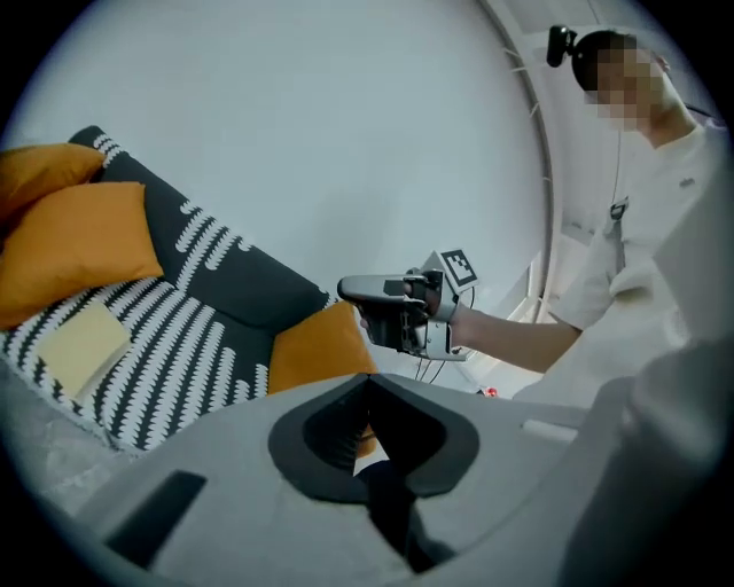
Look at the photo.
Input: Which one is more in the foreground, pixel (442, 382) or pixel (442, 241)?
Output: Pixel (442, 241)
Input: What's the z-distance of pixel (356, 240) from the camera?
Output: 80.0 centimeters
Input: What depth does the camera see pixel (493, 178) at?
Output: 88.5 centimeters
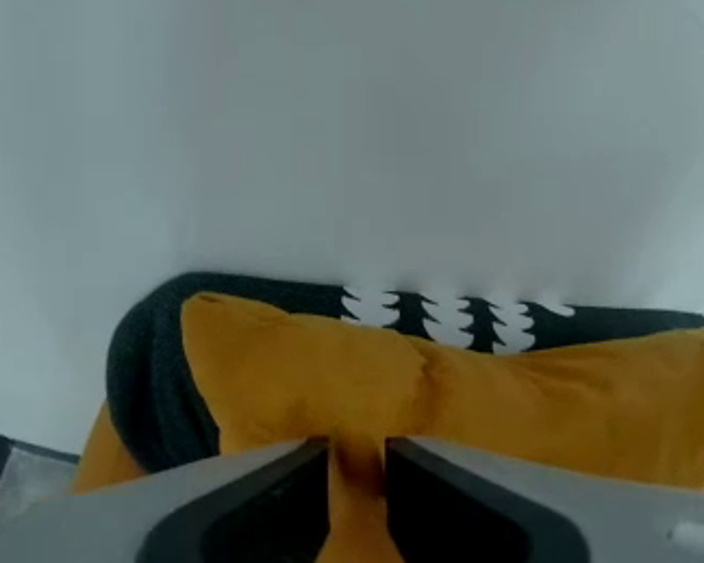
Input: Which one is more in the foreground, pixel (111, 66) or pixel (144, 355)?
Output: Pixel (111, 66)
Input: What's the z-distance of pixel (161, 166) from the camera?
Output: 19.3 centimeters
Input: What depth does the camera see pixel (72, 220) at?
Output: 20.4 centimeters
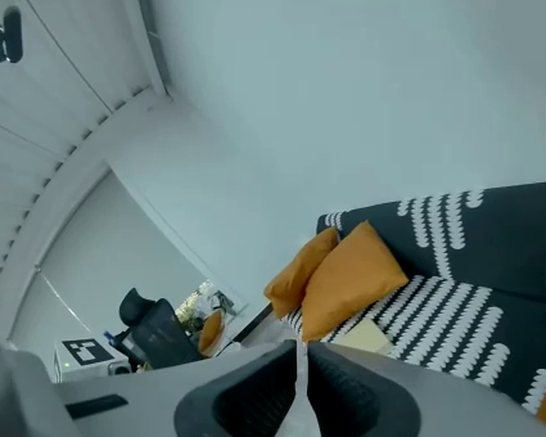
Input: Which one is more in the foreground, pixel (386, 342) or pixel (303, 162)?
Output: Pixel (386, 342)
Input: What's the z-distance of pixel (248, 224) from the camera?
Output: 210.2 centimeters
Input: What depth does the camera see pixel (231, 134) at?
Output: 165.2 centimeters
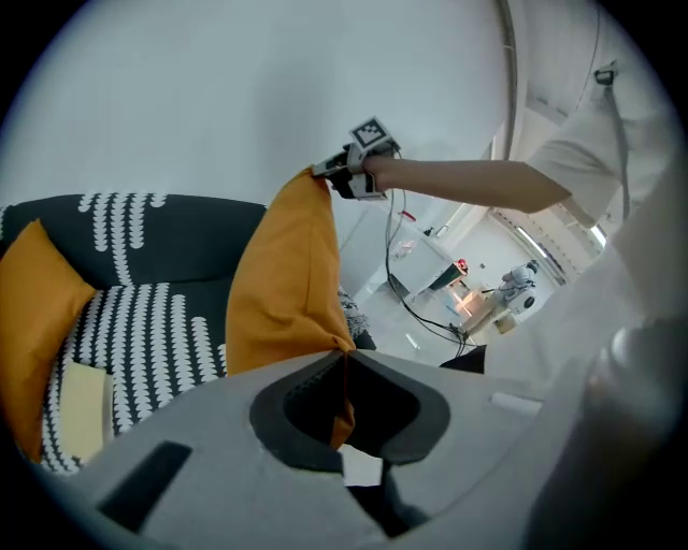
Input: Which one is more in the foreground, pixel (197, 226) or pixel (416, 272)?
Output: Pixel (197, 226)
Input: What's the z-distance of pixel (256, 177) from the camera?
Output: 50.2 centimeters
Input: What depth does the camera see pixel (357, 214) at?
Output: 96.5 centimeters
